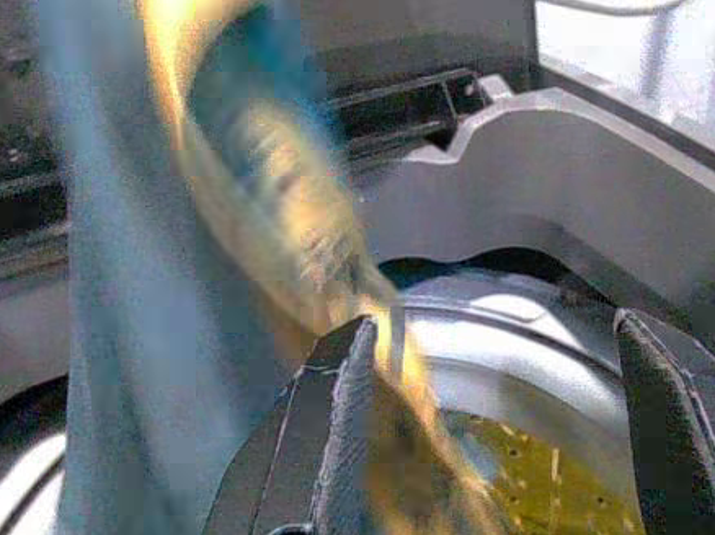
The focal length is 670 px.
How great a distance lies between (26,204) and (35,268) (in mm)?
31

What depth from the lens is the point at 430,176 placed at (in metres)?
0.384

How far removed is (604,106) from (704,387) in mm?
325

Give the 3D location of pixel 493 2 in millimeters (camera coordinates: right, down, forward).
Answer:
(81, -158, 388)

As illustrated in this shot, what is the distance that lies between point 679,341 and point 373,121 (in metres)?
0.306

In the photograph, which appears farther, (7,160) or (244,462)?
(7,160)

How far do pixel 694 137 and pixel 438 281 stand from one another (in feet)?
0.603

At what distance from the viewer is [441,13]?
1.260 feet

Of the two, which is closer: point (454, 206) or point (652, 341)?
point (652, 341)

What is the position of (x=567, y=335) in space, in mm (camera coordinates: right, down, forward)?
(138, 44, 429)

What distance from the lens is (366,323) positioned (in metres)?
0.104

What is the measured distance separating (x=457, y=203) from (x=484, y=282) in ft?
0.236

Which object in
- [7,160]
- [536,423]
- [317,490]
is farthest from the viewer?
[536,423]

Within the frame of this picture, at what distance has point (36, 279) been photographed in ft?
1.097

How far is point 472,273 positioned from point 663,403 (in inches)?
14.62

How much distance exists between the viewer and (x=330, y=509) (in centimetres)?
7.4

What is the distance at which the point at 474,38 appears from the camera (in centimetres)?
39.8

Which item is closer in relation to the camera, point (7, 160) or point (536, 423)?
point (7, 160)

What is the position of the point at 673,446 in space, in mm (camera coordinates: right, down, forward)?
(39, 22, 79)

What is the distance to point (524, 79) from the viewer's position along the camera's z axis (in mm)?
418

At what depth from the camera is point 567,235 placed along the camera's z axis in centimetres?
40.7

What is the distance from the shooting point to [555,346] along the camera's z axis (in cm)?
43.5

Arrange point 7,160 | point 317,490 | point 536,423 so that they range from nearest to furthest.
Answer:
point 317,490 < point 7,160 < point 536,423
